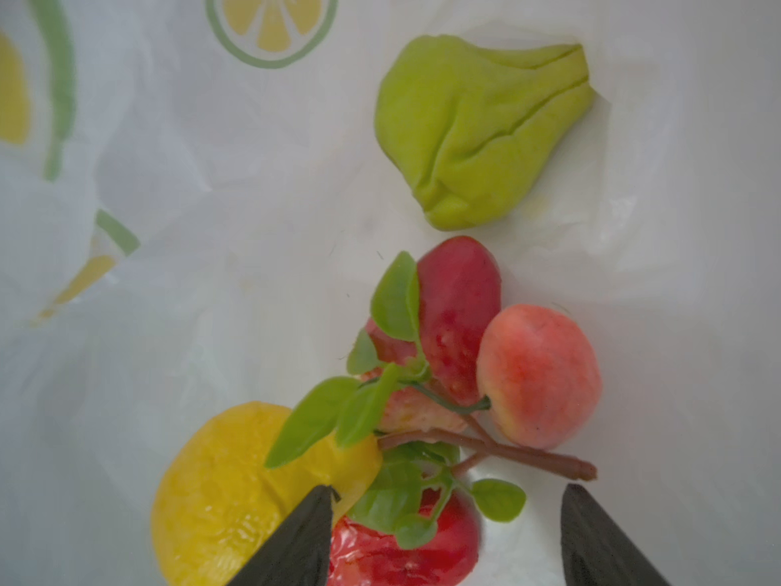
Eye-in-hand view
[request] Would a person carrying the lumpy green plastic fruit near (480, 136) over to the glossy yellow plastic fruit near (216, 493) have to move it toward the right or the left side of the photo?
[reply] left
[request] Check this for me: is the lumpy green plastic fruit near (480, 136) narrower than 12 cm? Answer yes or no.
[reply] yes
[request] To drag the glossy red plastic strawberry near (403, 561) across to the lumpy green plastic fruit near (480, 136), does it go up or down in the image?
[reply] up
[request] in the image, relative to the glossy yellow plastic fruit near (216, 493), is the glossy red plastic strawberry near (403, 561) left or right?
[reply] right
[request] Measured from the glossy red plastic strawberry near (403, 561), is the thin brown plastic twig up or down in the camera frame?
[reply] up
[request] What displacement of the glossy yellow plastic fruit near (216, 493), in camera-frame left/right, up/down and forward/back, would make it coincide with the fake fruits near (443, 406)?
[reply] right by 7 cm, up by 2 cm, forward by 1 cm
